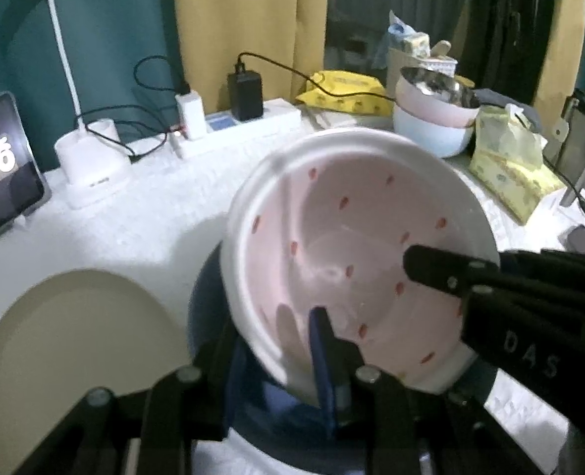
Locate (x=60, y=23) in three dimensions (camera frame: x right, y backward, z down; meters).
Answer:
(-0.282, -0.220, -0.270)

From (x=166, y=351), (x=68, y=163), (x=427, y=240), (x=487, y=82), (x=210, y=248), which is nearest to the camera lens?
(x=427, y=240)

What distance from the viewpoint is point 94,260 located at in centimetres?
26.1

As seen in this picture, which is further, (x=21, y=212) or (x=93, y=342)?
(x=21, y=212)

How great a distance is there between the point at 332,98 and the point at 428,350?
38.7 centimetres

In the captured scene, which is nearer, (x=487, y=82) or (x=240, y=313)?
(x=240, y=313)

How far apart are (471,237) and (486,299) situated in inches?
3.02

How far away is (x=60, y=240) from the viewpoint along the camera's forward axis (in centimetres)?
27.7

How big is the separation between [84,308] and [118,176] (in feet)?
0.703

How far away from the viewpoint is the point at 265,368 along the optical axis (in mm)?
101

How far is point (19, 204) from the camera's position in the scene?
0.928 feet

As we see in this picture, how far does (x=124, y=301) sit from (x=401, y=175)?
206 mm

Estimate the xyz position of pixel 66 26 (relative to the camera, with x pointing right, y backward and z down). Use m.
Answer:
(-0.277, -0.229, -0.268)

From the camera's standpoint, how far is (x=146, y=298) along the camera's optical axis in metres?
0.193

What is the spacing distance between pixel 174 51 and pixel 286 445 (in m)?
0.480

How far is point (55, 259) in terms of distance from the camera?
0.846ft

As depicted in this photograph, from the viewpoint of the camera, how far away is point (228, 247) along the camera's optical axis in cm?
11.7

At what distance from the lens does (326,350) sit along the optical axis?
92mm

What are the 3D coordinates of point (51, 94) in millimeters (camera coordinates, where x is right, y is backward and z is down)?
(-327, -285, -200)

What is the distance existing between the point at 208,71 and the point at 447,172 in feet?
1.231

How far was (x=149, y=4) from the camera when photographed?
295 millimetres

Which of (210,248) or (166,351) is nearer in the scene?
(166,351)

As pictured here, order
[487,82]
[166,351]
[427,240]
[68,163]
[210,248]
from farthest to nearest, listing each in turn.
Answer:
[487,82] → [68,163] → [210,248] → [166,351] → [427,240]
